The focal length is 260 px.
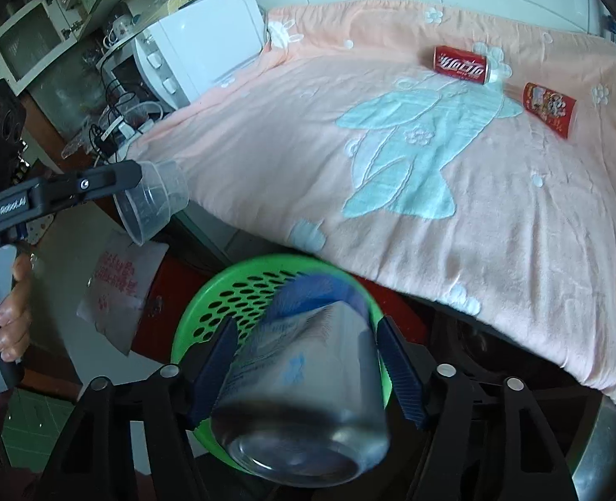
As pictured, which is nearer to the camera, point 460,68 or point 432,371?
point 432,371

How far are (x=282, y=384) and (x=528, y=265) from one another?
23.5 centimetres

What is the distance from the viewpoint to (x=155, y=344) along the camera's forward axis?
55.0 centimetres

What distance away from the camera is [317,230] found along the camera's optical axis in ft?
0.77

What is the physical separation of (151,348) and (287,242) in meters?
0.55

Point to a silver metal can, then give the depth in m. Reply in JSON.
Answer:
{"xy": [307, 393], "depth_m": 0.080}

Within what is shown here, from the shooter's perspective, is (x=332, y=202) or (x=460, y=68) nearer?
(x=332, y=202)

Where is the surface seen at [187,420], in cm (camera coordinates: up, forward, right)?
(-5.3, 6.1, -3.8)

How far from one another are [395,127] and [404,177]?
0.322 ft

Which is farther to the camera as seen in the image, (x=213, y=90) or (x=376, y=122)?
(x=213, y=90)

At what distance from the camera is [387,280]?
19.7 centimetres

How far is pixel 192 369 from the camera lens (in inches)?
3.06

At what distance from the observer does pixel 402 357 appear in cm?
8.9

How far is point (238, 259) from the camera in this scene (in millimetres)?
795

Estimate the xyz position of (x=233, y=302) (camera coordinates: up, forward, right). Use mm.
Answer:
(-74, 357, -107)

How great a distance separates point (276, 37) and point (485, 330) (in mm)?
710

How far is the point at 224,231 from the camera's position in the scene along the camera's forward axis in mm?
714

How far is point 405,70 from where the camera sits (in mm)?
396
